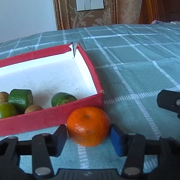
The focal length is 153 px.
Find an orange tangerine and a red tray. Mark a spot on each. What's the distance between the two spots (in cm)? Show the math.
Orange tangerine: at (88, 125), depth ≈ 13.6 cm
Red tray: at (14, 122), depth ≈ 15.0 cm
Offset across the image ≈ 8.1 cm
Depth offset = 15.0 - 13.6 = 1.4 cm
Distance = sqrt(offset across the image^2 + depth offset^2) = sqrt(8.1^2 + 1.4^2) = 8.2 cm
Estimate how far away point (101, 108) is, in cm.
17.7
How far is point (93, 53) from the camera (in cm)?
35.2
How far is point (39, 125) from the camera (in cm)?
16.3
